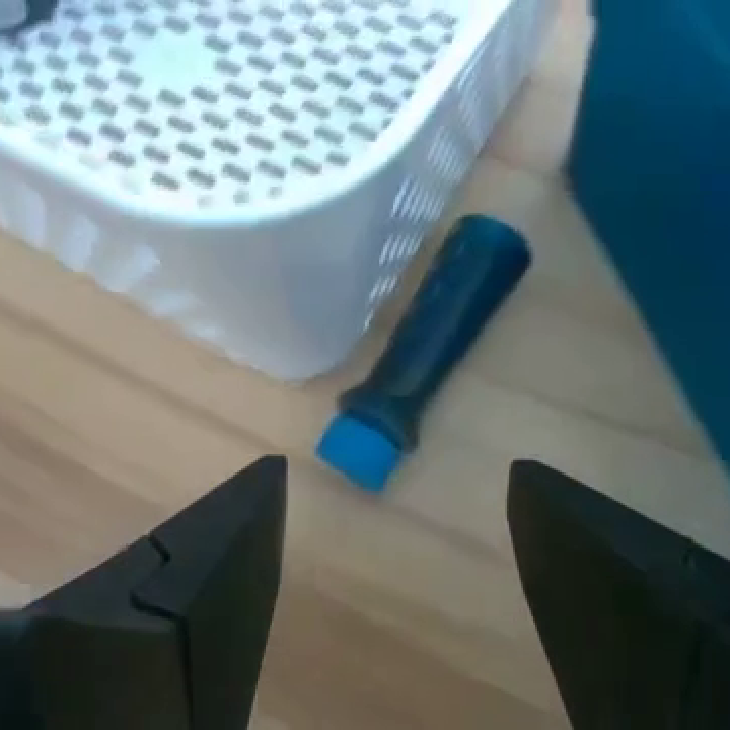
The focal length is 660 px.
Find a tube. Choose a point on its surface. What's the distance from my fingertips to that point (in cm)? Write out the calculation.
Where the fingertips would meet: pixel (413, 481), depth ≈ 10.9 cm
Tube: pixel (420, 353), depth ≈ 14.6 cm
Forward = object depth - fingertip depth = 14.6 - 10.9 = 3.7 cm
Right of the fingertips ≈ 0.5 cm
Down from the fingertips ≈ -2.2 cm
Straight-line distance = √(forward² + right² + down²) = √(3.7² + 0.5² + (-2.2)²) = 4.3 cm
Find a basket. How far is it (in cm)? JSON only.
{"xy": [215, 163], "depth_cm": 17.0}
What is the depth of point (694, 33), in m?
0.10
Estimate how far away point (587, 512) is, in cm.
8.2
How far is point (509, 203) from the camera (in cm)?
16.7
